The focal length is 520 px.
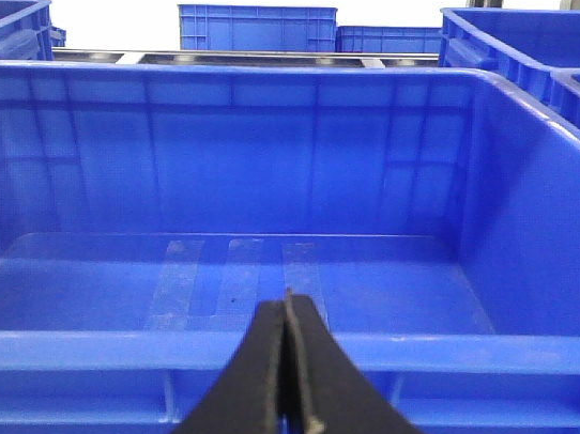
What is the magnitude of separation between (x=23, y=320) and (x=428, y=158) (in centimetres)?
33.8

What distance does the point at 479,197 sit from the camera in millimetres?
408

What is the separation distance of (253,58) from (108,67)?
0.576 meters

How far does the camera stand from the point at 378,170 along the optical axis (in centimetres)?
44.8

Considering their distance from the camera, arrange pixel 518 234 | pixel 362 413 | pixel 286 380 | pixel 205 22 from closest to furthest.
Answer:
pixel 362 413, pixel 286 380, pixel 518 234, pixel 205 22

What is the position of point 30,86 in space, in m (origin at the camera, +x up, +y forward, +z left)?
(0.104, 0.410, 0.205)

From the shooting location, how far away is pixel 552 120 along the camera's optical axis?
32.0cm

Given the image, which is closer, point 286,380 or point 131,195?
point 286,380

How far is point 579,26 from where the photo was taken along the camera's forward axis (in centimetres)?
67.5

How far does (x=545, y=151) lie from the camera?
0.321 meters

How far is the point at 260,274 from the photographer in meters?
0.436

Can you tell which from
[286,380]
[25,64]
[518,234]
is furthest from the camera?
[25,64]

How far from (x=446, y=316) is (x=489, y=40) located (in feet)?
0.967

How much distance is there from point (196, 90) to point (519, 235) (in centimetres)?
25.9

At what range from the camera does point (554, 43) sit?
0.682 metres

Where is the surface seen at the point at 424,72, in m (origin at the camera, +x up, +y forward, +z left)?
(0.114, 0.410, -0.105)

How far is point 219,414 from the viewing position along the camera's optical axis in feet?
0.241

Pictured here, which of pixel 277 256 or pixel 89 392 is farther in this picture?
pixel 277 256

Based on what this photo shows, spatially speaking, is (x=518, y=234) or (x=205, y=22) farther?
(x=205, y=22)

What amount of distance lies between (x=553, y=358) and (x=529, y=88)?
1.119 ft

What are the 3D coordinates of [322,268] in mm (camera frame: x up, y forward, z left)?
(-43, 441, -27)

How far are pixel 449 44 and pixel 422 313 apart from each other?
1.200 feet

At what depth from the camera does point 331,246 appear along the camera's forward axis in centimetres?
46.9
